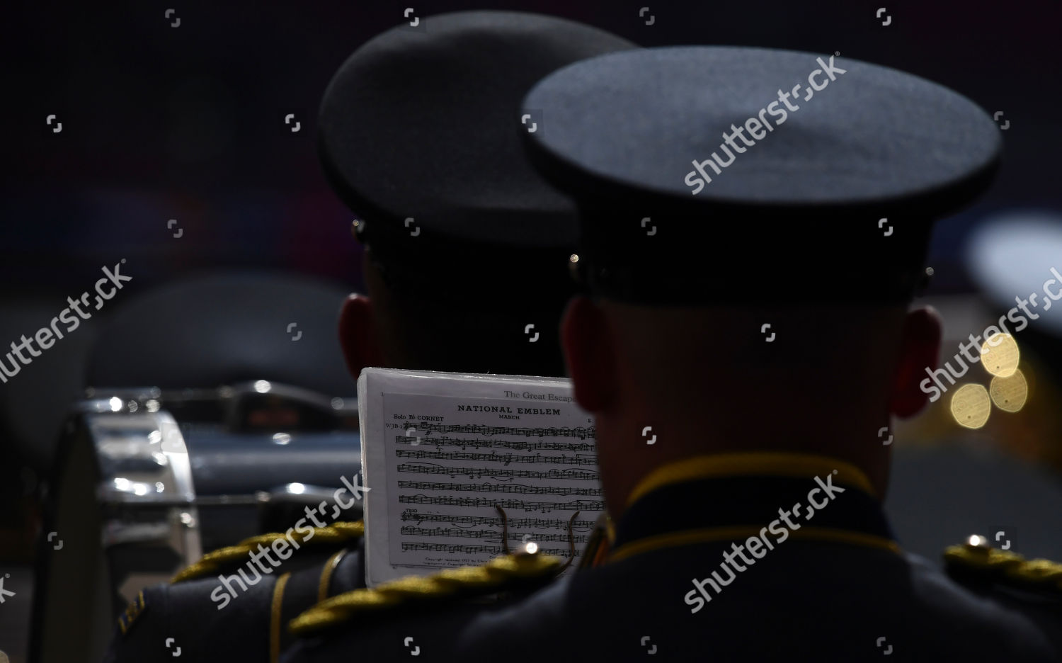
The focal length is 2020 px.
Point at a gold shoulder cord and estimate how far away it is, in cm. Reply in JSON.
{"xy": [426, 590], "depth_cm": 106.9}
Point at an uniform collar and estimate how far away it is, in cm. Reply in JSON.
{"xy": [749, 501], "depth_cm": 102.3}
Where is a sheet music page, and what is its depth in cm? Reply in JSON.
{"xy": [471, 469], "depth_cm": 120.9}
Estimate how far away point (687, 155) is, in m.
1.051
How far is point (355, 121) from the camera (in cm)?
140.6
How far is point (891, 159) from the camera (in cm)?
105.3
